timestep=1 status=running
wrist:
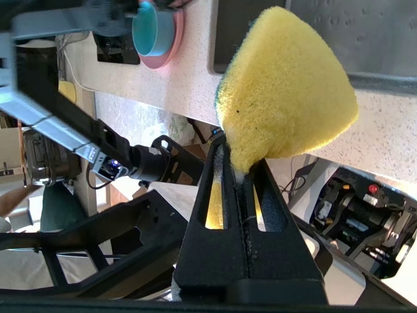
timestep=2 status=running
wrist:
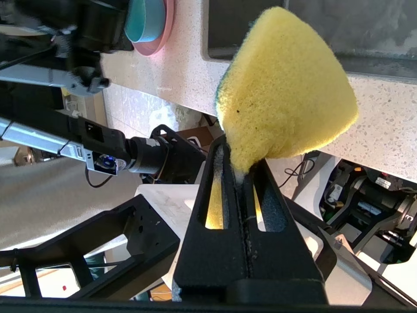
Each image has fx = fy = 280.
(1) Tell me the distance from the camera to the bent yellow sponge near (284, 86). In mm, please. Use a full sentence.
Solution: From the lens, the bent yellow sponge near (284, 86) is about 109 mm away.
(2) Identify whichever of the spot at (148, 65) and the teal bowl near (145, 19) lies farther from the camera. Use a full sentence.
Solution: Comparing how far the spot at (148, 65) and the teal bowl near (145, 19) are from the camera, the farther is the spot at (148, 65).
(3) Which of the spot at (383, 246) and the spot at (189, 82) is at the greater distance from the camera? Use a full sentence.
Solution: Between the spot at (383, 246) and the spot at (189, 82), the greater distance from the camera belongs to the spot at (383, 246).
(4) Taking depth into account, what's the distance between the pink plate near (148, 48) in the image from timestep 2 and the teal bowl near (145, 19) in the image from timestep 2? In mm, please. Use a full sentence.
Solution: A string stretched from the pink plate near (148, 48) in the image from timestep 2 to the teal bowl near (145, 19) in the image from timestep 2 would measure 83 mm.
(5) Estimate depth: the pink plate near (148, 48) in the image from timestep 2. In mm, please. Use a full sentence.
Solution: The camera is separated from the pink plate near (148, 48) in the image from timestep 2 by 616 mm.
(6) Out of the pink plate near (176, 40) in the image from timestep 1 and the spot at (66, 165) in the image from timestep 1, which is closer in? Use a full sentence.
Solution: Measured from the camera, the closer of the pink plate near (176, 40) in the image from timestep 1 and the spot at (66, 165) in the image from timestep 1 is the pink plate near (176, 40) in the image from timestep 1.
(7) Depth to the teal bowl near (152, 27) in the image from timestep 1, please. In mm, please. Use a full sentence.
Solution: From the lens, the teal bowl near (152, 27) in the image from timestep 1 is about 605 mm away.
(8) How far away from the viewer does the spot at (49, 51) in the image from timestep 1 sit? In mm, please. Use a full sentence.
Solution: The camera depth at the spot at (49, 51) in the image from timestep 1 is 1226 mm.
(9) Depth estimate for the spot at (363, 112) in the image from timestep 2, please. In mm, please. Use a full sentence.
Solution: Along the camera's viewing axis, the spot at (363, 112) in the image from timestep 2 is 321 mm out.
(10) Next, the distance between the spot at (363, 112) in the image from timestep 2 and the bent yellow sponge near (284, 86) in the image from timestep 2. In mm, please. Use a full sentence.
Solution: The 3D distance between the spot at (363, 112) in the image from timestep 2 and the bent yellow sponge near (284, 86) in the image from timestep 2 comes to 260 mm.
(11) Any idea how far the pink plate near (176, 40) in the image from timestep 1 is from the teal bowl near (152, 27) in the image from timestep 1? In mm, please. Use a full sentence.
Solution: The distance of the pink plate near (176, 40) in the image from timestep 1 from the teal bowl near (152, 27) in the image from timestep 1 is about 58 mm.
